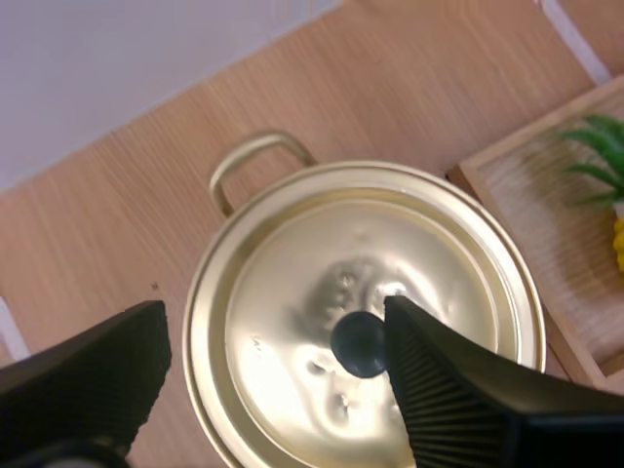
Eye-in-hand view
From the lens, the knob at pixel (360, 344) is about 15.6 centimeters away.
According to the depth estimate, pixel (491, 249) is 18.3 centimeters from the camera.
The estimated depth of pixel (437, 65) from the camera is 27.1 centimeters.
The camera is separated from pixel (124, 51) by 21.9 centimeters.
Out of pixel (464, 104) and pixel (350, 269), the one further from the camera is pixel (464, 104).
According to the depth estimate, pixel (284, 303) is 18.5 centimeters from the camera.
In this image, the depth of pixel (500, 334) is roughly 18.0 centimeters.
